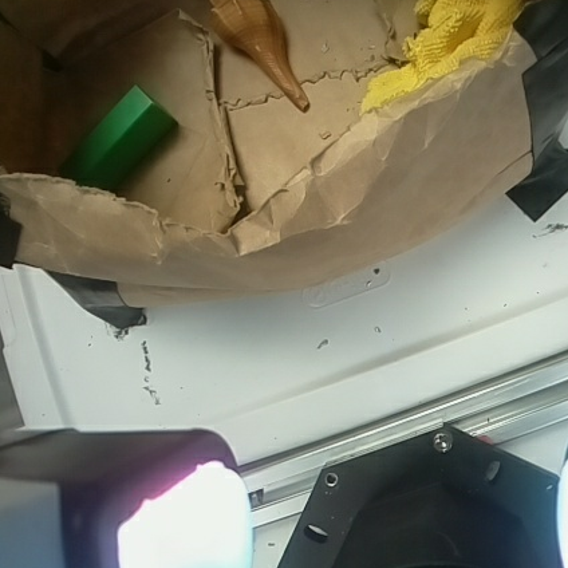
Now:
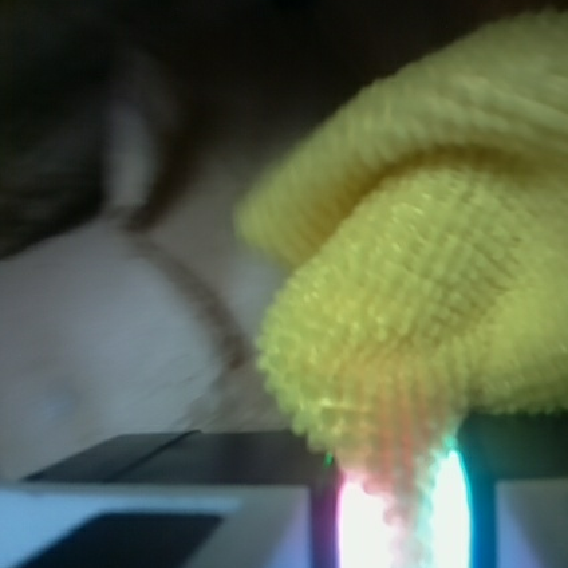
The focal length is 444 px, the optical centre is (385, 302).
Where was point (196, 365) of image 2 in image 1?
[376, 30]
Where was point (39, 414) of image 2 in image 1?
[315, 36]
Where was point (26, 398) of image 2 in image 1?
[311, 30]
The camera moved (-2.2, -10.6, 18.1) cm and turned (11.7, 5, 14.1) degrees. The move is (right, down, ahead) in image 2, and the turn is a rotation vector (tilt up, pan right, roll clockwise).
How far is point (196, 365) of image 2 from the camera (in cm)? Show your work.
Match in image 1: (376, 30)
Lens distortion: too large to triangulate
Depth by eye ≈ 8.6 cm
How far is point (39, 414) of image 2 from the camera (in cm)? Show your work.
Match in image 1: (315, 36)
Lens distortion: too large to triangulate
Depth by eye ≈ 8.5 cm
